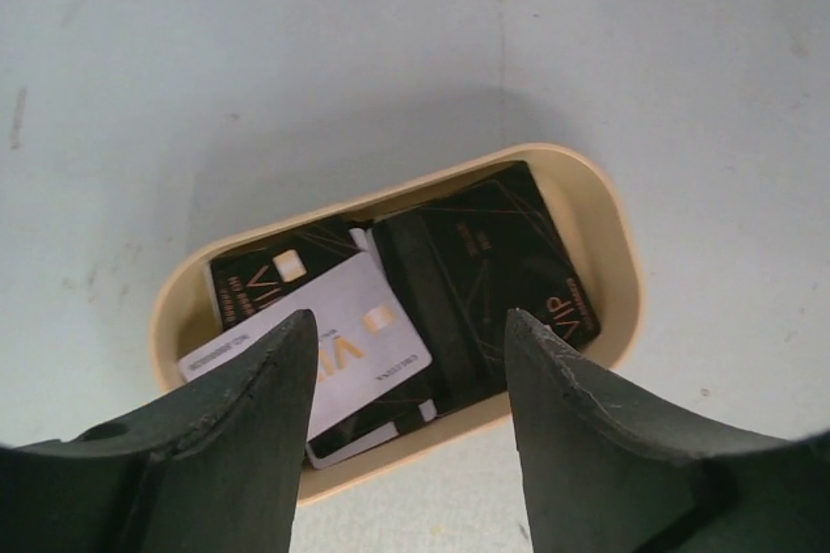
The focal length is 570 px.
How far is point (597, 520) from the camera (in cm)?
7.4
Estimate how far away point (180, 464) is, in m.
0.063
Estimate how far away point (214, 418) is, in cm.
8.0
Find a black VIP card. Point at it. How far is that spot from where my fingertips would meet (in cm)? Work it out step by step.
Where the fingertips would meet: at (409, 325), depth ≈ 14.9 cm
Black VIP card: at (256, 275), depth ≈ 22.1 cm
Ahead = object depth − fingertip depth = 22.1 − 14.9 = 7.2 cm
Right of the fingertips ≈ -6.1 cm
Down from the fingertips ≈ -1.1 cm
Total distance = √(ahead² + right² + down²) = √(7.2² + (-6.1)² + (-1.1)²) = 9.5 cm
